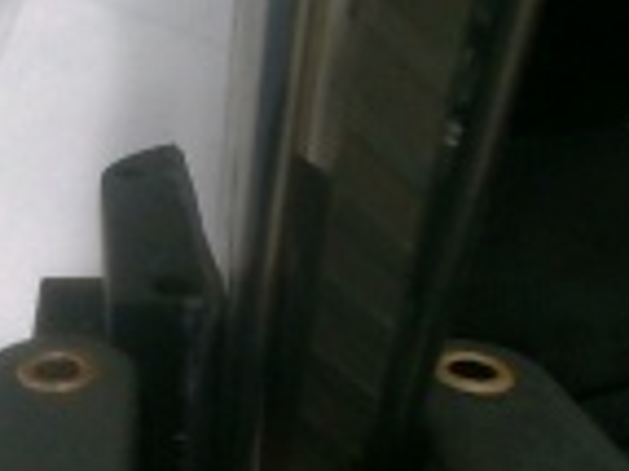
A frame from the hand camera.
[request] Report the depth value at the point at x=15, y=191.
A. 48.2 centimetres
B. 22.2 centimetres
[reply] B
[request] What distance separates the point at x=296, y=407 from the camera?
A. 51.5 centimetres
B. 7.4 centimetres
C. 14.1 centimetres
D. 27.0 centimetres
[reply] B
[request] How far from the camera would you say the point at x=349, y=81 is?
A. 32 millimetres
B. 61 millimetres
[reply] B
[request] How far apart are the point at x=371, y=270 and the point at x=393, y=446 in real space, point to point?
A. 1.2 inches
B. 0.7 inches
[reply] B
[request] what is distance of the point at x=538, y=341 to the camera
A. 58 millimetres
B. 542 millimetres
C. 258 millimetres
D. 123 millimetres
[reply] C
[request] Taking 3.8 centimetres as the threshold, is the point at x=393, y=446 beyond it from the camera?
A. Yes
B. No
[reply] A
